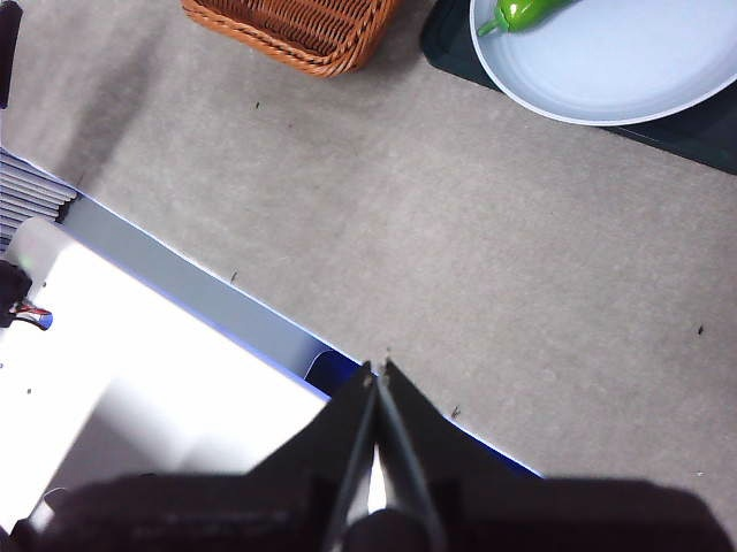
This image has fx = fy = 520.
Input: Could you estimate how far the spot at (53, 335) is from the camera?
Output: 0.508 m
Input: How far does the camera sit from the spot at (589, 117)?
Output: 0.351 m
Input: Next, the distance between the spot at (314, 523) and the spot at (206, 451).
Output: 0.404 m
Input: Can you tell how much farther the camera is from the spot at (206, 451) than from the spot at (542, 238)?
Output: 0.063 m
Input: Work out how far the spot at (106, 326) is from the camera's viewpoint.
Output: 0.488 m
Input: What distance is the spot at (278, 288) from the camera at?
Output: 0.429 m
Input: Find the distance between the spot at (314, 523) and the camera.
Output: 0.061 m
